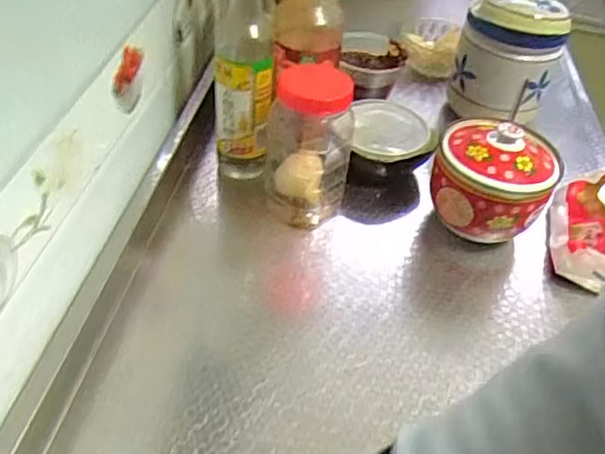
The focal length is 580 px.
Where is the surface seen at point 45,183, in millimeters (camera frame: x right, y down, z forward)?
(-174, -29, 397)

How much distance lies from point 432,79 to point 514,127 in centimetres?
34.3

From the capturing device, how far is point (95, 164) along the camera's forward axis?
0.47 m

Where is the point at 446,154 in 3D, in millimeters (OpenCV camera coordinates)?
(141, -71, 559)

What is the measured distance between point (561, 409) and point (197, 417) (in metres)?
0.29

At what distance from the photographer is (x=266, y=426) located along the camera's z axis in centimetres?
45.2

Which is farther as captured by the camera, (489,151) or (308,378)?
(489,151)

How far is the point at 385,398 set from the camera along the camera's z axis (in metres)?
0.48

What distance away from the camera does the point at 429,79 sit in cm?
87.9

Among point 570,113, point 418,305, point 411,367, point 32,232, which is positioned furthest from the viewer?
point 570,113

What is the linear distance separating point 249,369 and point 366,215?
0.24 m

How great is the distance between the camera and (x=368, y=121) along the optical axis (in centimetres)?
69.1

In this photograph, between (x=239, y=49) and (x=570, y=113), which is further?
(x=570, y=113)

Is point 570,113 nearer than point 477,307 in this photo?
No

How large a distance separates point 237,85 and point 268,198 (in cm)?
12.1

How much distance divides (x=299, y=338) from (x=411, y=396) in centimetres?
10.8

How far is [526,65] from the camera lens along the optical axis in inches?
27.69

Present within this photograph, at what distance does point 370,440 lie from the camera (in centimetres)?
45.0

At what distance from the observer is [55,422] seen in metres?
0.44

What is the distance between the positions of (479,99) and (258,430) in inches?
20.50

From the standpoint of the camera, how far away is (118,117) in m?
0.50

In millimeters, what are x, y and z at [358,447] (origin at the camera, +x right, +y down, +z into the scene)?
(43, 171, 444)

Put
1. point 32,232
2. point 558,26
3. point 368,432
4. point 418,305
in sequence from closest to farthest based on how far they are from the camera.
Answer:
point 32,232 < point 368,432 < point 418,305 < point 558,26
